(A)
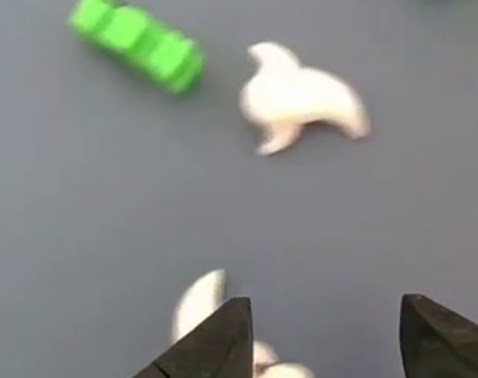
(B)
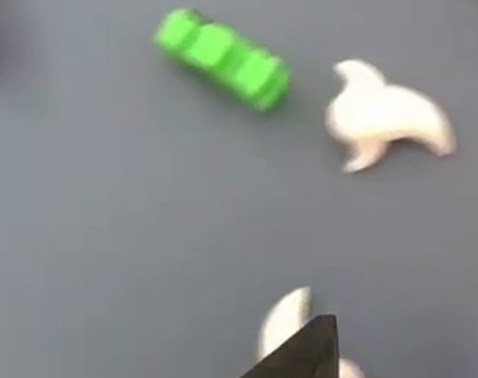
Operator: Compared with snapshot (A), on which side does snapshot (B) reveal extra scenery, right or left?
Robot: Left
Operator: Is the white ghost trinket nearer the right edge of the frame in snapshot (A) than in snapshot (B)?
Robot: No
